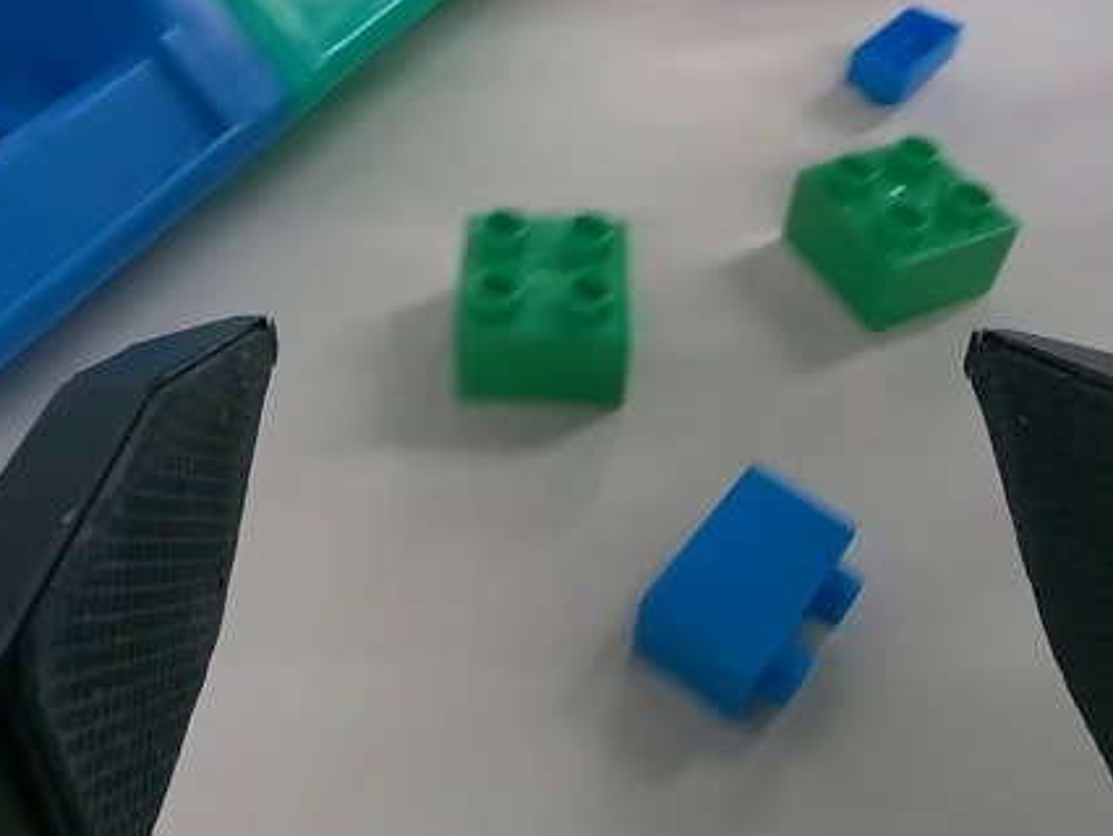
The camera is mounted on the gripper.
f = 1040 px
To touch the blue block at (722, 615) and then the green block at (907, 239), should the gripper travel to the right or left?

Right.

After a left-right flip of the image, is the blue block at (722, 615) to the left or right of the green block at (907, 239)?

Right.

